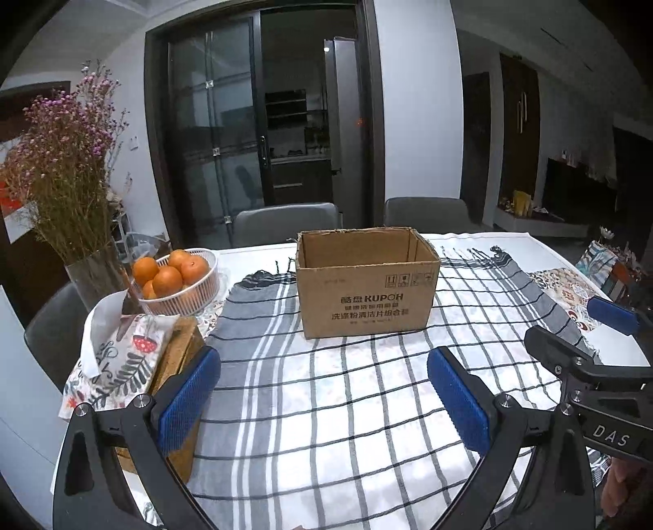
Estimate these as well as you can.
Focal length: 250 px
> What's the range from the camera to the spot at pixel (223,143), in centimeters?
The camera is 140.8 centimeters from the spot at pixel (223,143).
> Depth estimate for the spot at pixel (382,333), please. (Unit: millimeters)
Around 449 millimeters.
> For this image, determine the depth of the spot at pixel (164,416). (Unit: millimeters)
Looks like 62 millimeters.
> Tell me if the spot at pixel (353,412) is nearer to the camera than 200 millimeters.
nope
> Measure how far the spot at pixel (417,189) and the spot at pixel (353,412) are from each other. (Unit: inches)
Roughly 62.0 inches.
